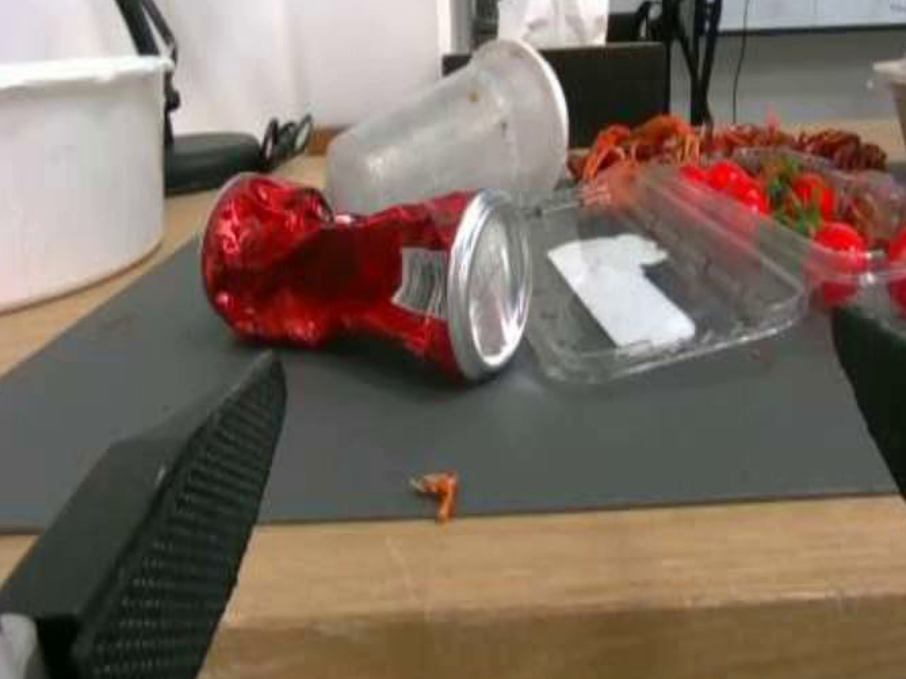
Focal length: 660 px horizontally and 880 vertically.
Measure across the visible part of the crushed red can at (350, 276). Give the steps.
True size: about 14.1 cm
Opposite edges: (200, 266), (531, 288)
Size in the image = sqrt((531 - 200)^2 + (288 - 266)^2) = 332 px
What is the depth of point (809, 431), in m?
0.21
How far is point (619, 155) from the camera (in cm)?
47.5
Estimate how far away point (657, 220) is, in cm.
37.9
